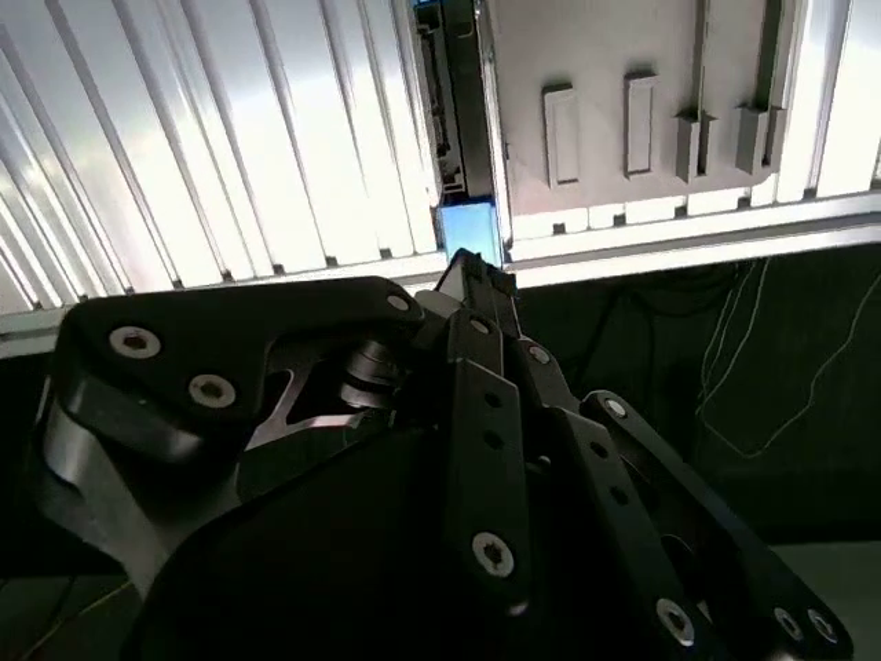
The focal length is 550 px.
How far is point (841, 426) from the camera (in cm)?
148.4
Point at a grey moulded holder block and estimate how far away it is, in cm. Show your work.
Position in the image: (763, 127)
Edges: (758, 173), (764, 110)
Size in pixels = sqrt((764 - 758)^2 + (173 - 110)^2) = 63 px
Real size ≈ 3.4 cm
Distance from the camera = focal length * real size / size in pixels = 550 * 3.4 / 63 = 29.7 cm
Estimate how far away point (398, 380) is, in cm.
11.3
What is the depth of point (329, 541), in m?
0.065
